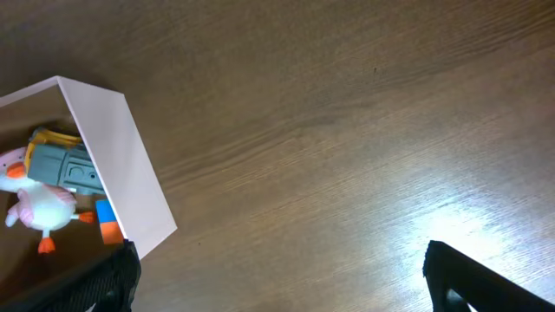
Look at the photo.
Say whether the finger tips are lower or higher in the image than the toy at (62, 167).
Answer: In the image, the finger tips appear lower than the toy at (62, 167).
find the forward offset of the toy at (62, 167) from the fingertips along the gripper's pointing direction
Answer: Depth-wise, along the approach, the toy at (62, 167) lies in front of the fingers by 0.18 m.
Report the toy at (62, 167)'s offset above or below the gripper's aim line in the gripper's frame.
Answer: The TCP, moving up or down in the end effector's frame to center on the toy at (62, 167), needs to go 0.06 m down.
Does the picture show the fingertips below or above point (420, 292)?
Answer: The fingertips appear above point (420, 292) in the picture.
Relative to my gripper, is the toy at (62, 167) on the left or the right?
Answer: To reach the toy at (62, 167), the hand has to go left.
